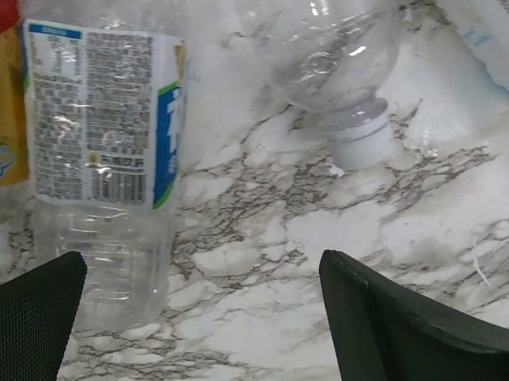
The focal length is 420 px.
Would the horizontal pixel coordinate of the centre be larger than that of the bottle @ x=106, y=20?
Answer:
yes
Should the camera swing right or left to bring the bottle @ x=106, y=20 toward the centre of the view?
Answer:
left
